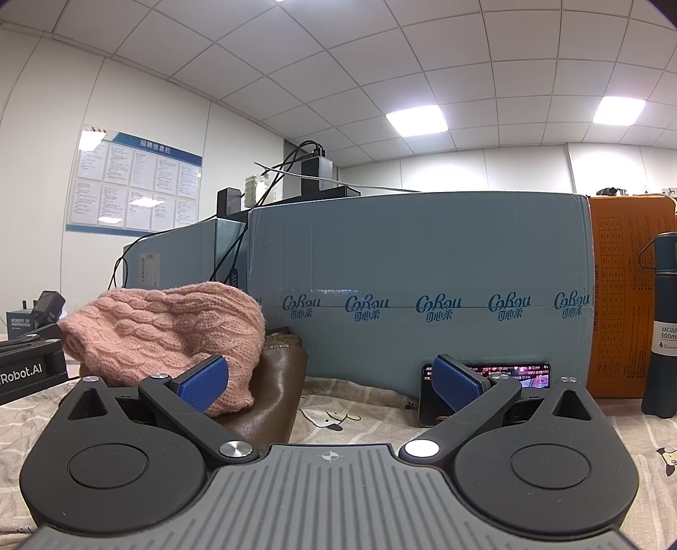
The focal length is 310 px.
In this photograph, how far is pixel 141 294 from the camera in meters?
0.313

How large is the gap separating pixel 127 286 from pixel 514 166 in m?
4.136

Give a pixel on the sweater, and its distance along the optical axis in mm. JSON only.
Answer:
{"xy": [169, 330], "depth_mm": 287}

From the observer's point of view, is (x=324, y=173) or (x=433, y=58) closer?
(x=324, y=173)

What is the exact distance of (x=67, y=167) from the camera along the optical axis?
4.774 ft

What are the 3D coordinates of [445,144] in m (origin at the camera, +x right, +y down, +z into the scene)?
(1.478, -1.730, 3.557)

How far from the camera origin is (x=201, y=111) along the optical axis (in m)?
2.427

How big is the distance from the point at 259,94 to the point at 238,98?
0.697 feet

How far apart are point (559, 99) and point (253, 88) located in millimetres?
2958

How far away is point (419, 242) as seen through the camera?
35.8cm

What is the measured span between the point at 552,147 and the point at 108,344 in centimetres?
452.5

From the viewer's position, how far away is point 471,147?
355.8cm

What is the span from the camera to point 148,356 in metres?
0.254

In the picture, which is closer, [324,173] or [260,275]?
[260,275]

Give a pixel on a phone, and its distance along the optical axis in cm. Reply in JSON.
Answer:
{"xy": [537, 376], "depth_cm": 29.4}

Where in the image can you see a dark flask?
(662,326)

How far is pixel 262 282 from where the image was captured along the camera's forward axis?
425 mm

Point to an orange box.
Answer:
[622, 296]

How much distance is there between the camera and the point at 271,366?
30.3 cm

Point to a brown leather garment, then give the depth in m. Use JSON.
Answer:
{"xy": [271, 394], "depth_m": 0.268}

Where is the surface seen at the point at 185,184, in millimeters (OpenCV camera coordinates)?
(-1198, -808, 2365)

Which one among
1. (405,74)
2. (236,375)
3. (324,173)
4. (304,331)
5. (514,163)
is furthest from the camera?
(514,163)
